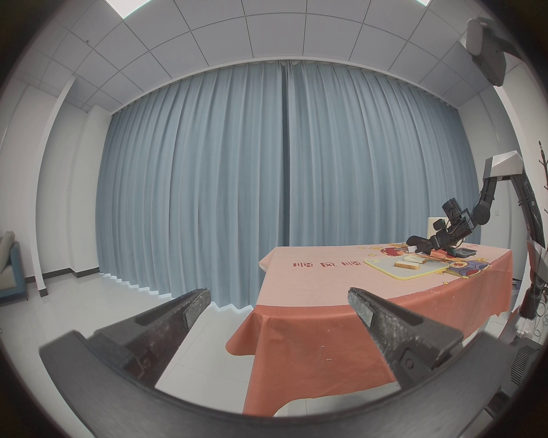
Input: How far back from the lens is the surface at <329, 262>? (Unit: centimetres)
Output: I'd say 49.2 centimetres.
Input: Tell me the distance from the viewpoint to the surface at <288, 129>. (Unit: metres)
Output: Estimated at 1.278 metres.
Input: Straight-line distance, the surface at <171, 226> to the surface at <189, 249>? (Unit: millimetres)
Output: Around 310 millimetres, point to point.
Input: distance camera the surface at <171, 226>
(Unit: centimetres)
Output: Estimated at 136.1 centimetres.
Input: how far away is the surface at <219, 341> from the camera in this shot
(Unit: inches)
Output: I'd estimate 33.7 inches.
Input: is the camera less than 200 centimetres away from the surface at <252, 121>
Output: Yep
